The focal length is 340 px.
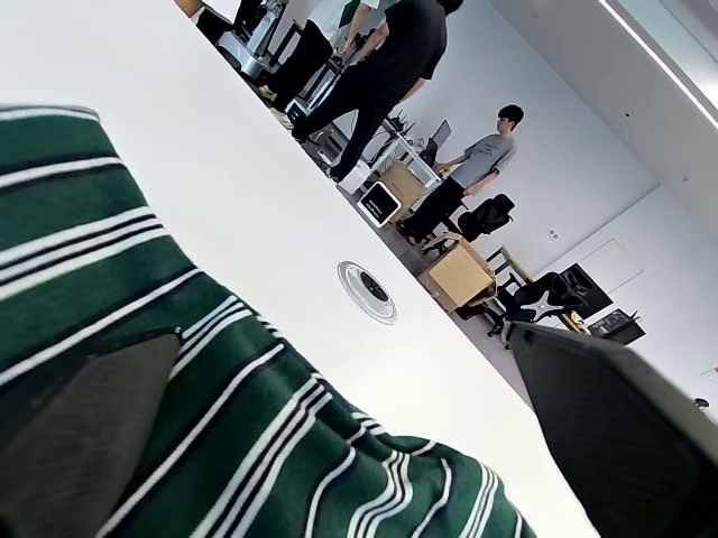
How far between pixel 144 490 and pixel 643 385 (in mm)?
112

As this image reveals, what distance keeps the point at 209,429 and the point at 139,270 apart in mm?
62

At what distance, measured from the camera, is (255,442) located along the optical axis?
114 millimetres

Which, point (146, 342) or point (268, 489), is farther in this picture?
point (268, 489)

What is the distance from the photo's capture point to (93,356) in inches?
2.38

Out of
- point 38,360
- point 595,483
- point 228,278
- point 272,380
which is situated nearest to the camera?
point 595,483

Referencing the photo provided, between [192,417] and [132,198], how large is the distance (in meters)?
0.093

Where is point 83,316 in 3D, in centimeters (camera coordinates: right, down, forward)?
(-8.2, 0.8, 10.2)

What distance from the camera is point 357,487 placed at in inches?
5.13

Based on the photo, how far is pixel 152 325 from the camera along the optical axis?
0.115 meters

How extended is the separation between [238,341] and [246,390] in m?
0.020

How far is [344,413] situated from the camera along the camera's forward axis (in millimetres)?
144

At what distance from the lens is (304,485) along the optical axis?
0.384ft

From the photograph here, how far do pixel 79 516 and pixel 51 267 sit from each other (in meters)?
0.080

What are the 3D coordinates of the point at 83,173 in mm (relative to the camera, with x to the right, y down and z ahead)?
(-105, -45, 131)

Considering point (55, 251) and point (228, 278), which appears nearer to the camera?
point (55, 251)

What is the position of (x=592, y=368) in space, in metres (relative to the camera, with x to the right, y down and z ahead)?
(0.043, 0.014, 0.062)

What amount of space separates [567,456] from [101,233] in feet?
0.504

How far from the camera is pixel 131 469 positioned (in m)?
0.073

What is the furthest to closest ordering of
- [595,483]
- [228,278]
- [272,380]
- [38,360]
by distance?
1. [228,278]
2. [272,380]
3. [38,360]
4. [595,483]

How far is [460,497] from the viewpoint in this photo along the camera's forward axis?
16.7 centimetres

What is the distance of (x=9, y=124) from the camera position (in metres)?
0.119
